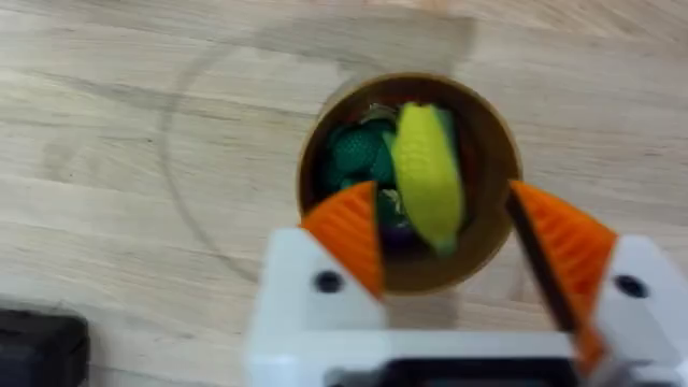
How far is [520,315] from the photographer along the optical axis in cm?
35.2

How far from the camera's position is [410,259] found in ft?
0.935

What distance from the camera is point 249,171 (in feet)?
1.136

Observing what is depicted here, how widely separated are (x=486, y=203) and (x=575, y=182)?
0.118 meters

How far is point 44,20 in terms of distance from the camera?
337mm

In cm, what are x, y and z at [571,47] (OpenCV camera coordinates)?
(19.0, -12.4, 32.4)

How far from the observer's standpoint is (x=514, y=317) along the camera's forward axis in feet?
1.157

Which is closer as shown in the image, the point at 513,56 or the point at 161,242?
the point at 513,56

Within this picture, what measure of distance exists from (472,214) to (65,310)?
37.7cm

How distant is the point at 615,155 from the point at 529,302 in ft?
0.479

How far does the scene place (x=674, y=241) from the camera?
0.339 meters

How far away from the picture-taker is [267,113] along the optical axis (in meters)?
0.340

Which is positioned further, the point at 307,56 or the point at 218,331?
the point at 218,331

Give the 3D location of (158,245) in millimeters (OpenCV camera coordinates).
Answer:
(-167, 44, 358)

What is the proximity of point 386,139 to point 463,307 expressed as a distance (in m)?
0.183

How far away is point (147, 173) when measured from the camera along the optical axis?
0.350 meters

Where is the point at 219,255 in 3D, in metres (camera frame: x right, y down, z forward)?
(-0.110, 0.053, 0.357)

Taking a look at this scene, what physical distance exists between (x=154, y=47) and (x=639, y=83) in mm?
409

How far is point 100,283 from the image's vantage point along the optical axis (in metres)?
0.363

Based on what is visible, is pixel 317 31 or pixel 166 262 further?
pixel 166 262

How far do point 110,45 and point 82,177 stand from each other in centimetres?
11.9
